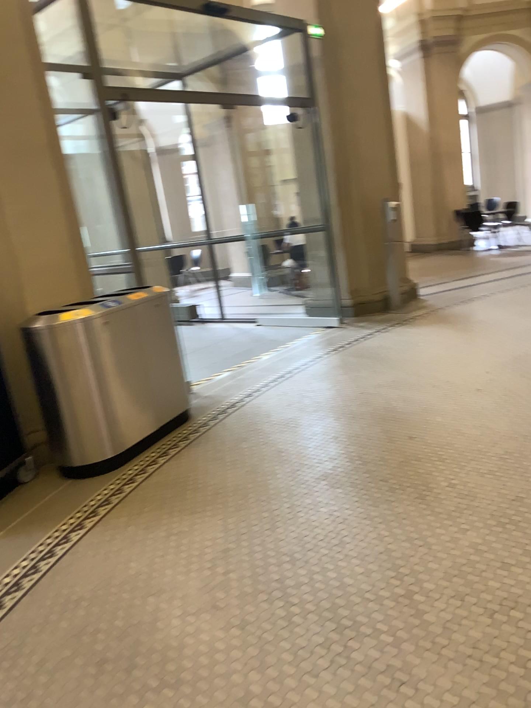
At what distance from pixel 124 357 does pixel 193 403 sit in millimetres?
1007

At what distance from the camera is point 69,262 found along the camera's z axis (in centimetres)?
421

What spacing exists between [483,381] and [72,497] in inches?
111

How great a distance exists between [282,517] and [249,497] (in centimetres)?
30

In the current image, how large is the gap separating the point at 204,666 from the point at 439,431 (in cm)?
204

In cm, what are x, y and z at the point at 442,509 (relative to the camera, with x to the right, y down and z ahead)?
(79, 71, 265)

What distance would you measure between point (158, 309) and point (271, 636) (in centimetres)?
252

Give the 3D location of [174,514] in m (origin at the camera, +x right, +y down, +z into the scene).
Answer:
(-0.47, 0.83, 2.99)

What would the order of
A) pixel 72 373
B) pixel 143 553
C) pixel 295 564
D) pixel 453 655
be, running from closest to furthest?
1. pixel 453 655
2. pixel 295 564
3. pixel 143 553
4. pixel 72 373

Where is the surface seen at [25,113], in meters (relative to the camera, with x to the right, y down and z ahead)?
(-1.59, -1.57, 3.87)

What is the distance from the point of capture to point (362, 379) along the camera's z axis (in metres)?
4.67

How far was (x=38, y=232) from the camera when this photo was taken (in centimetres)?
394

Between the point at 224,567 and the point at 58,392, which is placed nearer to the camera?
the point at 224,567

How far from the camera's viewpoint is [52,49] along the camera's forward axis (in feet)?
13.9

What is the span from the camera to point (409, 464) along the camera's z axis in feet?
10.3

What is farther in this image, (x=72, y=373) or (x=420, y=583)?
(x=72, y=373)

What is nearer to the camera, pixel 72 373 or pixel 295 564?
pixel 295 564

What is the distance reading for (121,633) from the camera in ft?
7.09

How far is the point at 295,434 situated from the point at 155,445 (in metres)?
0.96

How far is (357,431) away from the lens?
3678 millimetres

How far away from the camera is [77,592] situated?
2.45 m

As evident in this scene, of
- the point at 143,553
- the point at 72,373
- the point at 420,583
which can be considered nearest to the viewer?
the point at 420,583

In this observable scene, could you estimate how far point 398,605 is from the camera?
6.82ft
